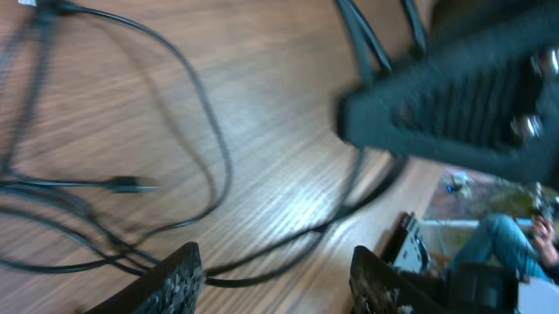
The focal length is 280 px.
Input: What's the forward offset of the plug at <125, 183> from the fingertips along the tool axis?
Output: ~108 millimeters
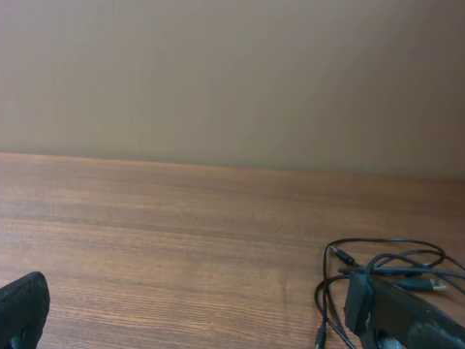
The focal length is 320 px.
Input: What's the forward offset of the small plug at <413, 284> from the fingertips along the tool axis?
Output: ~195 millimeters
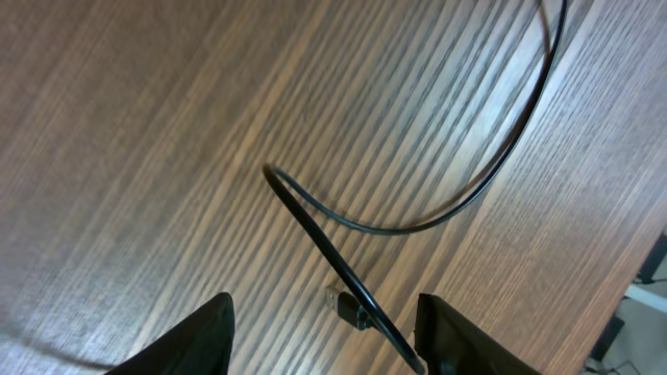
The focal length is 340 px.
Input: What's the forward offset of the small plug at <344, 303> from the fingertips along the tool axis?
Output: ~68 millimeters
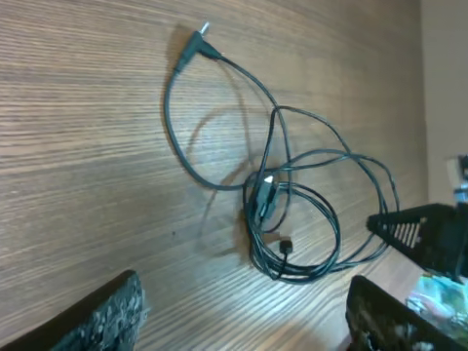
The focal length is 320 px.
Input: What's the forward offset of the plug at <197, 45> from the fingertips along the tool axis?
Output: ~225 millimeters
